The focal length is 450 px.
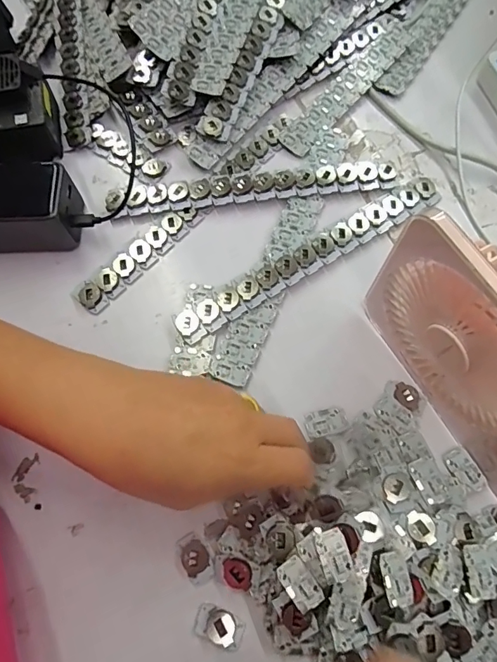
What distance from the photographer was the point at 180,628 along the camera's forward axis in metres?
0.287

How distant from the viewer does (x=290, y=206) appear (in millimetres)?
385

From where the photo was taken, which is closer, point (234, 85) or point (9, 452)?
point (9, 452)

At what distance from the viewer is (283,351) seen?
1.145 ft

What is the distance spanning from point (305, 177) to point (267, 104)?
0.291ft

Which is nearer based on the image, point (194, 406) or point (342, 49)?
point (194, 406)

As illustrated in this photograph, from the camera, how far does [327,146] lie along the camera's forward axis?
408 mm

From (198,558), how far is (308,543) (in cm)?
7.5

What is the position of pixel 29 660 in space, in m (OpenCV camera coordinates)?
(-0.137, 0.207, 0.284)

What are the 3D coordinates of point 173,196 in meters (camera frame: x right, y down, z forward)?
(-0.064, -0.115, 0.385)

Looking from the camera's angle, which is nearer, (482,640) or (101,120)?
(482,640)

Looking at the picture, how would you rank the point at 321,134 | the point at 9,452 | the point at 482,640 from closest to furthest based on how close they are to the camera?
the point at 482,640 < the point at 9,452 < the point at 321,134

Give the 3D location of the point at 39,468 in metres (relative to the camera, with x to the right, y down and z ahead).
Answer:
(-0.150, 0.098, 0.323)

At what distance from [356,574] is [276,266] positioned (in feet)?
0.731

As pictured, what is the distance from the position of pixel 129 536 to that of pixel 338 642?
0.482ft

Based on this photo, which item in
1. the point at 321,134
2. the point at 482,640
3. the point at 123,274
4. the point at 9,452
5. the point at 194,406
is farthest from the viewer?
the point at 321,134

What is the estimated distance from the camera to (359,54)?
0.432 metres

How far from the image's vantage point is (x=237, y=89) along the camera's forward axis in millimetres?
404

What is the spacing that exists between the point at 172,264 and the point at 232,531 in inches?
8.35

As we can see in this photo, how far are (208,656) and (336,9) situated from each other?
0.546 meters

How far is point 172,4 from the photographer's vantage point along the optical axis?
0.414 meters

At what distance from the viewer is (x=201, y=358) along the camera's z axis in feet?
1.124

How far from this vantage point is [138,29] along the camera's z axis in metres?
0.407
